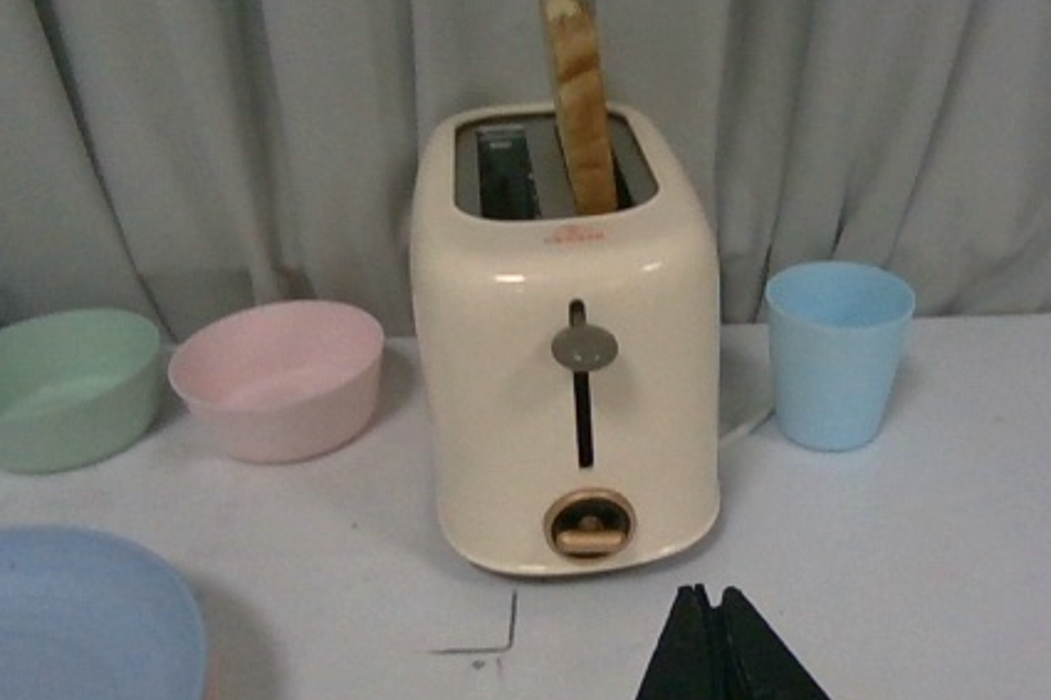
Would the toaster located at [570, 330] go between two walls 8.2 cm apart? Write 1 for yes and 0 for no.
0
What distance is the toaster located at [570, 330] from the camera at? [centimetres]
approximately 37.1 cm
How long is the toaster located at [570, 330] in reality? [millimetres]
approximately 192 mm
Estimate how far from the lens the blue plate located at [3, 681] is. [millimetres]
approximately 413 mm
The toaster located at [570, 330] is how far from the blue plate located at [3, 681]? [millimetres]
approximately 284 mm
